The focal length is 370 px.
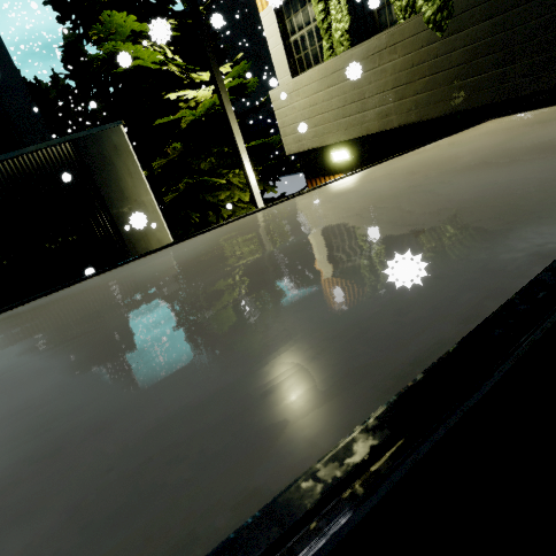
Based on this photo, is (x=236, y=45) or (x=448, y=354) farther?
(x=236, y=45)

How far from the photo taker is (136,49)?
8288 mm

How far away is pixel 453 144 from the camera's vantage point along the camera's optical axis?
4342 millimetres

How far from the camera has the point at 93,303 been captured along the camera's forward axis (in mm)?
2039

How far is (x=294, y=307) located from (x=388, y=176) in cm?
255

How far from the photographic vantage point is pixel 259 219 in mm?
3141

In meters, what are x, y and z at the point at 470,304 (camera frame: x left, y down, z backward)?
(-0.52, 0.08, -1.03)

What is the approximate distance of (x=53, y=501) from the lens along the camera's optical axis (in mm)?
711

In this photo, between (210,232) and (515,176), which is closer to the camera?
(515,176)

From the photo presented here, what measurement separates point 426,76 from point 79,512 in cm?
715

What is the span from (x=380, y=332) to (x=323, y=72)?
7.87m

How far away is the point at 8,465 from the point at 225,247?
1796 millimetres

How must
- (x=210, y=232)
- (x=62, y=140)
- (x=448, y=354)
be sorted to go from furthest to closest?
1. (x=62, y=140)
2. (x=210, y=232)
3. (x=448, y=354)

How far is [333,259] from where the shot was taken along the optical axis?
5.55 feet

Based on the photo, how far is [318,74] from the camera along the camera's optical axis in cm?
772

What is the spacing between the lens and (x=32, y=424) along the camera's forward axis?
3.29 ft

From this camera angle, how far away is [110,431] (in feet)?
2.91

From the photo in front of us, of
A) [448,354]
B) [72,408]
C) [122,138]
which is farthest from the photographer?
[122,138]

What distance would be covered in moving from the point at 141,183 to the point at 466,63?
232 inches

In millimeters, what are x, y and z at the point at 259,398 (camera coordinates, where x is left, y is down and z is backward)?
(47, 292, -871)

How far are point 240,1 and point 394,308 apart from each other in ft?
119

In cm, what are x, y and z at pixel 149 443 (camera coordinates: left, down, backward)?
(29, 38, -81)

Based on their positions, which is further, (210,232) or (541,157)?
(210,232)
